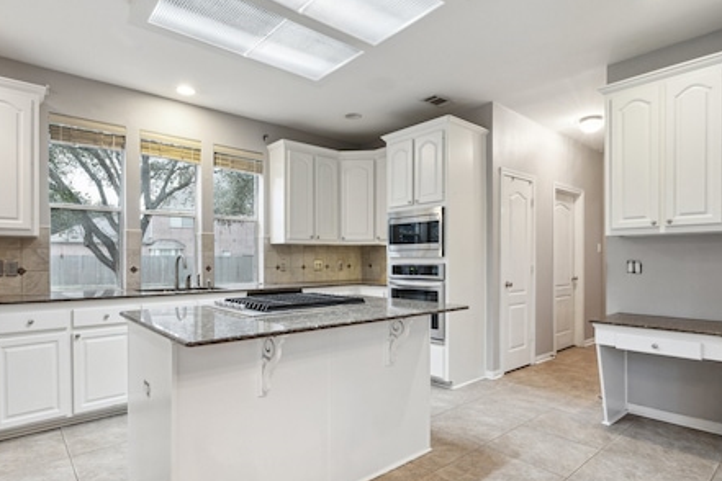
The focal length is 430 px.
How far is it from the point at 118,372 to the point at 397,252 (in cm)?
279

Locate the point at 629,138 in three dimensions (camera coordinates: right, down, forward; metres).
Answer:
(1.97, -0.74, 3.28)

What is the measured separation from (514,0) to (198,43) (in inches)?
79.4

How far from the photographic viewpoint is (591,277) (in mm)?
6331

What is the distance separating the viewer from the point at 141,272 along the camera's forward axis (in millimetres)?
4014

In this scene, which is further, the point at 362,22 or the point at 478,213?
the point at 478,213

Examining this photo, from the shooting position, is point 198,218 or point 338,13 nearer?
point 338,13

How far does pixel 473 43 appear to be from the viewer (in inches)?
131

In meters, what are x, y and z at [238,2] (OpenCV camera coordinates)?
(-0.69, -1.32, 2.44)

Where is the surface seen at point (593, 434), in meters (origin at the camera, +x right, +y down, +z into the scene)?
(1.65, 1.39, 3.04)

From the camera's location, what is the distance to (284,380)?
78.1 inches

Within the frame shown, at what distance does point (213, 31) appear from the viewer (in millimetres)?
2713

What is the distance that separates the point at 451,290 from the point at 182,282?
8.83 feet

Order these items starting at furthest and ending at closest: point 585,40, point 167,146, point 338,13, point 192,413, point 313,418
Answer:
point 167,146 → point 585,40 → point 338,13 → point 313,418 → point 192,413

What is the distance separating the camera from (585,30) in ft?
10.5

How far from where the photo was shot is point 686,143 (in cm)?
302

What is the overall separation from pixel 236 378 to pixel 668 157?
3197mm

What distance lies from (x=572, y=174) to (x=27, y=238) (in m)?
6.14

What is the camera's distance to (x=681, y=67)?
3057 mm

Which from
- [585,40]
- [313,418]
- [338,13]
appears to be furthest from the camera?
[585,40]

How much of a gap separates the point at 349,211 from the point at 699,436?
3861mm

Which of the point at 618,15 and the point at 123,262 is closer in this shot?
the point at 618,15

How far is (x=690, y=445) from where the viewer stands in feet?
9.48
